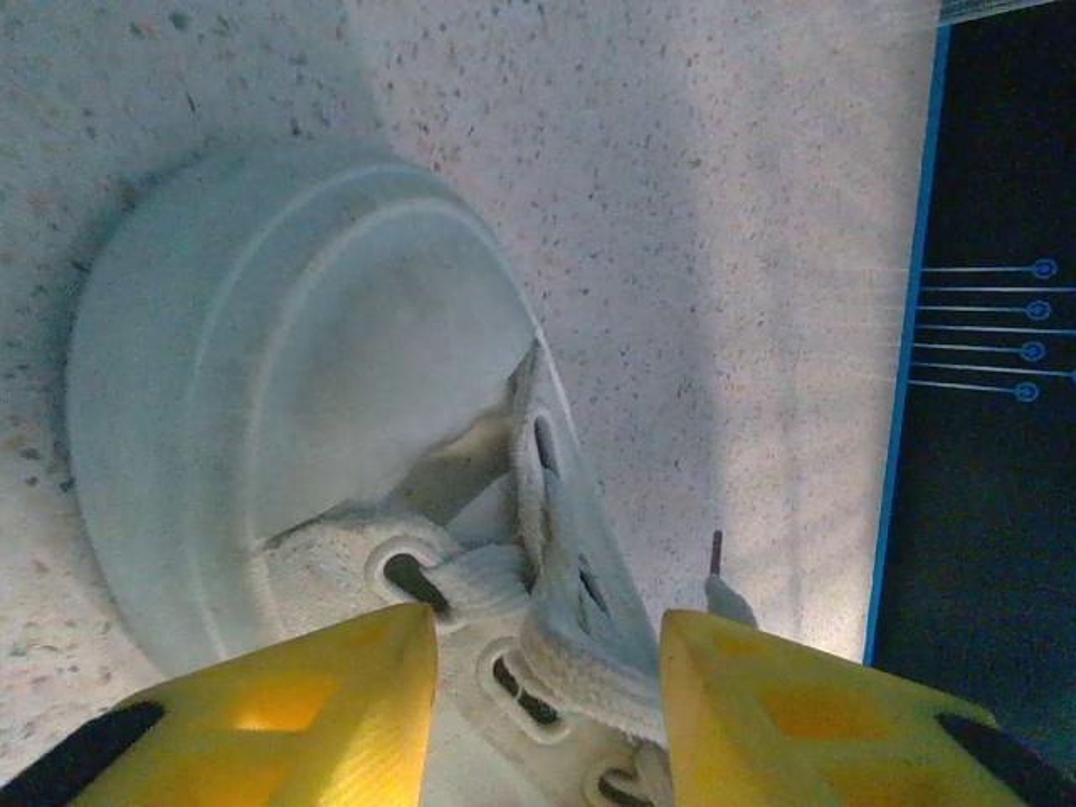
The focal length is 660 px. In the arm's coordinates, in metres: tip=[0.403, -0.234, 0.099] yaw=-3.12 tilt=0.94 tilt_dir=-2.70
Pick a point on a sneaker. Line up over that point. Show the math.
Sneaker: at (320, 421)
Going straight down, the gripper lands at: (390, 579)
Offset right in the picture ≈ -0.013 m
Offset up in the picture ≈ 0.030 m
Picture right, in the arm's axes = (cos(yaw), sin(yaw)) = (cos(-3.12), sin(-3.12)) = (-1.000, -0.022)
Picture up, in the arm's axes = (-sin(yaw), cos(yaw)) = (0.022, -1.000)
Move = offset right × picture right + offset up × picture up = -0.013 × (-1.000, -0.022) + 0.030 × (0.022, -1.000) = (0.014, -0.030) m
Target = tip + move = (0.403, -0.234) + (0.014, -0.030) = (0.417, -0.264) m
Length of the move = √(0.014² + (-0.030)²) = 0.033 m
Lined up before the move (within 0.02 m)? 0.033 ≥ 0.02, so no
